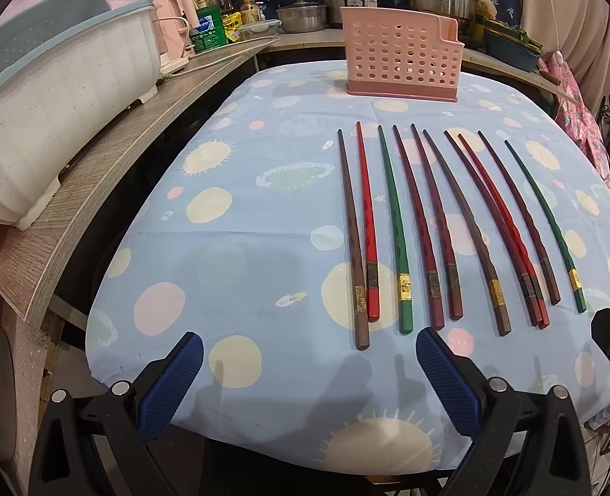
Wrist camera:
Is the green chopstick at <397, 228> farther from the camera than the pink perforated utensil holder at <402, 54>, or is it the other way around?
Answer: It's the pink perforated utensil holder.
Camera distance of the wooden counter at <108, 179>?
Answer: 19.8cm or so.
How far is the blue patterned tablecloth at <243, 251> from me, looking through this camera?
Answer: It's about 19.8cm away.
